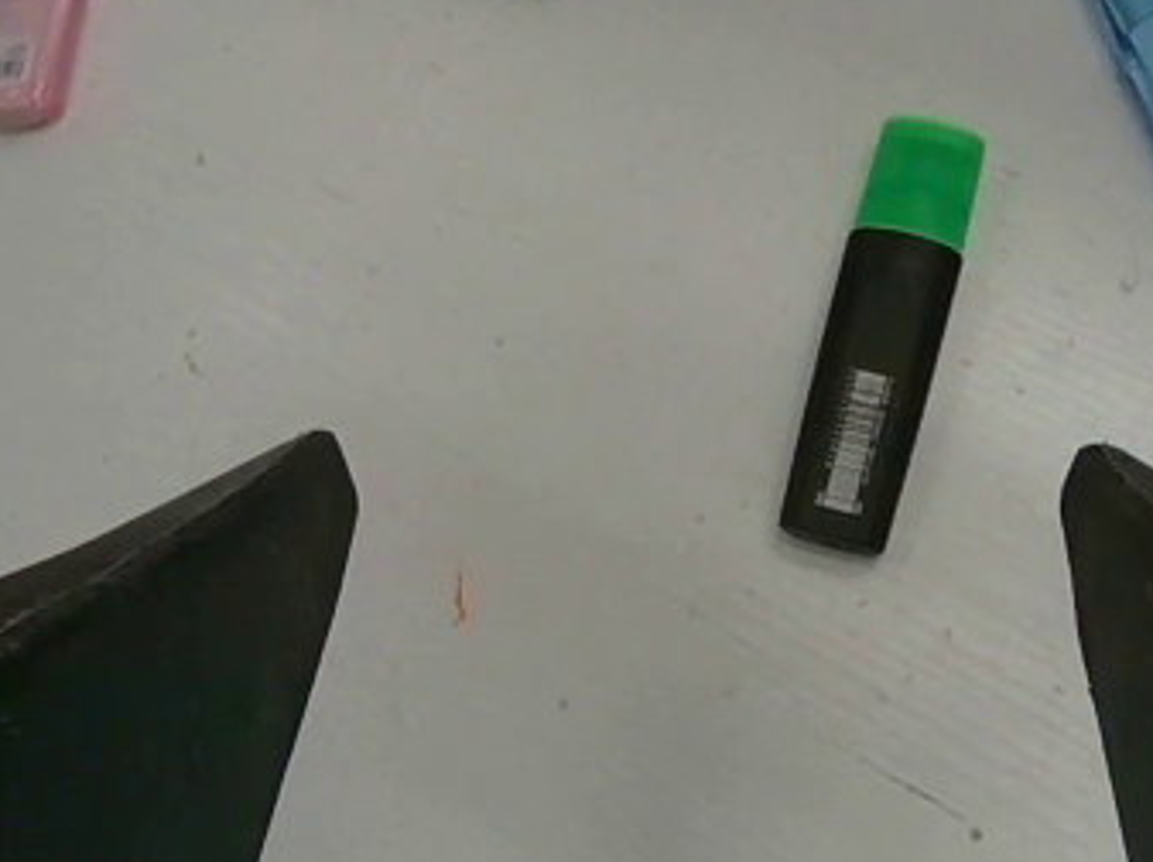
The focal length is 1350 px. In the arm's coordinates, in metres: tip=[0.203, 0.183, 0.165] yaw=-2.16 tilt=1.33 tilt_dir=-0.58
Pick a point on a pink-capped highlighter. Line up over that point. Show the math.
Pink-capped highlighter: at (11, 70)
Where the gripper would land: (760, 709)
Offset right in the picture ≈ -0.191 m
Offset up in the picture ≈ 0.155 m
Picture right, in the arm's axes = (cos(yaw), sin(yaw)) = (cos(-2.16), sin(-2.16)) = (-0.556, -0.831)
Picture up, in the arm's axes = (-sin(yaw), cos(yaw)) = (0.831, -0.556)
Move = offset right * picture right + offset up * picture up = -0.191 * (-0.556, -0.831) + 0.155 * (0.831, -0.556) = (0.235, 0.073) m
Target = tip + move = (0.203, 0.183) + (0.235, 0.073) = (0.438, 0.256) m
Distance to move = sqrt(0.235^2 + 0.073^2) = 0.246 m
Lined up to begin with (within 0.02 m)? 0.246 >= 0.02, so no
